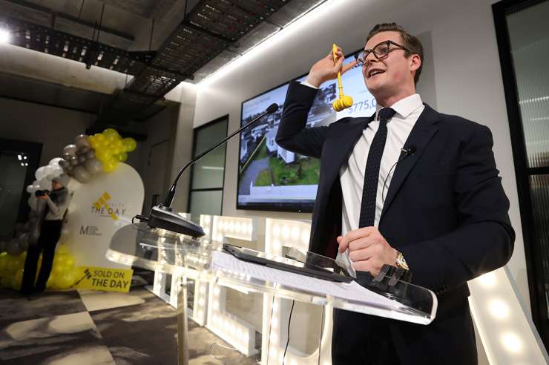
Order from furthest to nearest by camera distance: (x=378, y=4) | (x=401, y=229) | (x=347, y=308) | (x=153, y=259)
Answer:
(x=378, y=4) > (x=401, y=229) > (x=153, y=259) > (x=347, y=308)

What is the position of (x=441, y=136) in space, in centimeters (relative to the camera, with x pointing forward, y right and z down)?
(85, 49, -14)

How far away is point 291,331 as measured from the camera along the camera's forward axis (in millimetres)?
2240

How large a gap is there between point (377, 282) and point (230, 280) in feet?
0.96

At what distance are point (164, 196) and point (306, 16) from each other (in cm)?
425

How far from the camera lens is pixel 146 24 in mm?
3971

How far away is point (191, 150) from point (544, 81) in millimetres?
5013

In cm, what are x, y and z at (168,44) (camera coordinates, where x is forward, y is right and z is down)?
(345, -127, -165)

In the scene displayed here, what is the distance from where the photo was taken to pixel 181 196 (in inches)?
208

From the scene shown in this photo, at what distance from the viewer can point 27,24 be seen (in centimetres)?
328

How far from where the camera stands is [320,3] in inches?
123

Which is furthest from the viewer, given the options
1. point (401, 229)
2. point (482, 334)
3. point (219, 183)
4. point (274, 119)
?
point (219, 183)

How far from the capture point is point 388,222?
0.82 m

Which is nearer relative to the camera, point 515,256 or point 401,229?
point 401,229

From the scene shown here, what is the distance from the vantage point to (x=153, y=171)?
738 centimetres

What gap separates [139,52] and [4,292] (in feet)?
12.1

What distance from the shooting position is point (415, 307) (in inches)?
17.7

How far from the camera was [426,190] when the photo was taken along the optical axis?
80 centimetres

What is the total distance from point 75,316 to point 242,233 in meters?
2.14

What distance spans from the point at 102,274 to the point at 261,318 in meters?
2.66

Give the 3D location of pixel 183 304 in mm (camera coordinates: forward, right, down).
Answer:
(937, -296, 398)

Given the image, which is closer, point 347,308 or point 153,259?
point 347,308

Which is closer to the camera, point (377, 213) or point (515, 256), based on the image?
point (377, 213)
